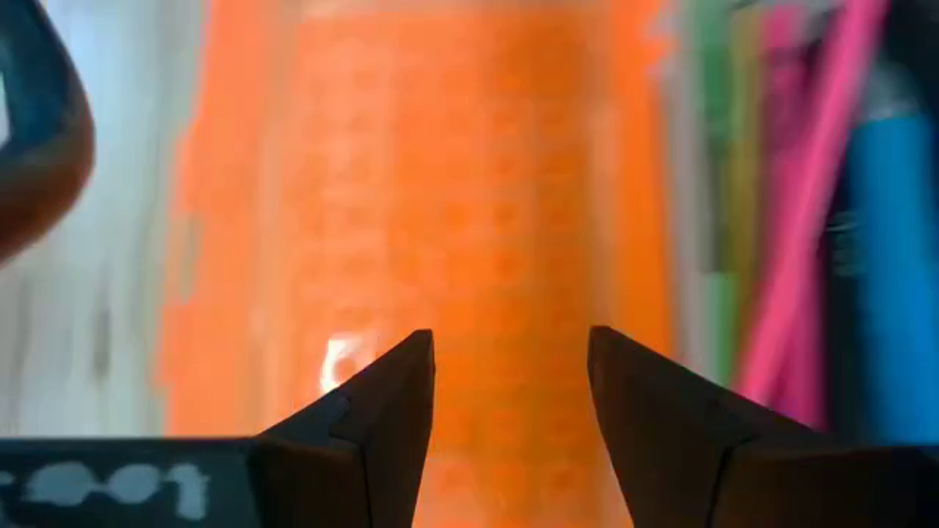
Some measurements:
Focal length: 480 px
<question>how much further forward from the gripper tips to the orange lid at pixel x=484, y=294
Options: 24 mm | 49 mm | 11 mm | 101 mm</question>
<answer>49 mm</answer>
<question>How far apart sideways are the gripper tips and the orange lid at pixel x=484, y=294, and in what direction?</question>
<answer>6 mm left</answer>
